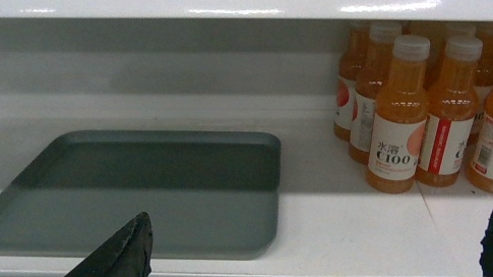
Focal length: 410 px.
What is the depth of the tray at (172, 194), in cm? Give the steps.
True size ~ 35.3 cm
Edges: (2, 191), (277, 196)
Size in the image = sqrt((277 - 2)**2 + (196 - 191)**2) = 275 px
Depth = focal length * true size / size in the image = 410 * 35.3 / 275 = 52.6 cm
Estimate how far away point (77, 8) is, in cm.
27.6
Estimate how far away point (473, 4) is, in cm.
27.4
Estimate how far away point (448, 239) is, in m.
0.463
